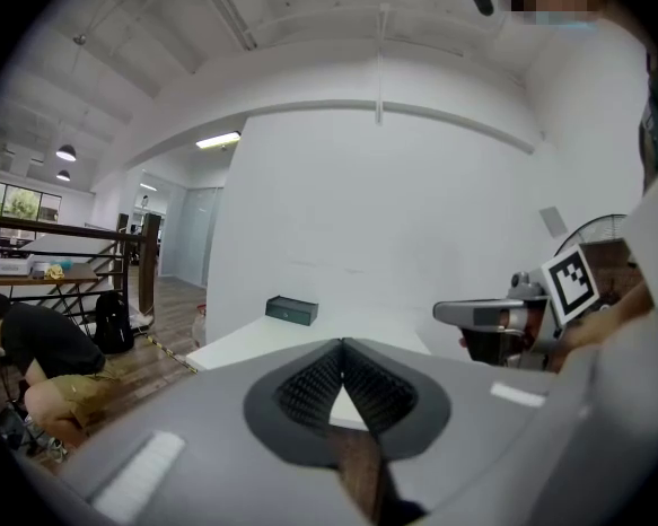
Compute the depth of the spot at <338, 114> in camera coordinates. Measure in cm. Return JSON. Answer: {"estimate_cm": 91.4}
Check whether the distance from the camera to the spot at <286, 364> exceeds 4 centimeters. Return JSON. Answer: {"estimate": true}
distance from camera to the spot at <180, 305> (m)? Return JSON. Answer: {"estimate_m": 2.200}
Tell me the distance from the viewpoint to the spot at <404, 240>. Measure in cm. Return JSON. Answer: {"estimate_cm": 84.1}
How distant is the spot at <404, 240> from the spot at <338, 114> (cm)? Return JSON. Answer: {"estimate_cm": 94.5}
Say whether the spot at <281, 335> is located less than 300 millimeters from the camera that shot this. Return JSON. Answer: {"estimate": false}
